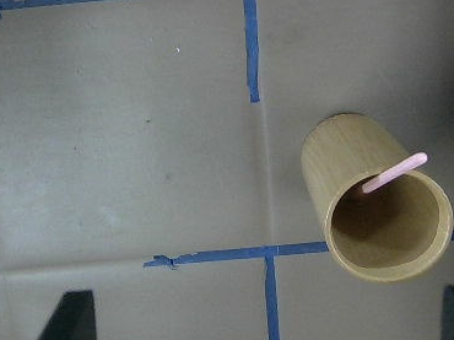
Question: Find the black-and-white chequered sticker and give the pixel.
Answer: not in this picture

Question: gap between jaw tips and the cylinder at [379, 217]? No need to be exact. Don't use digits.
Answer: twelve inches

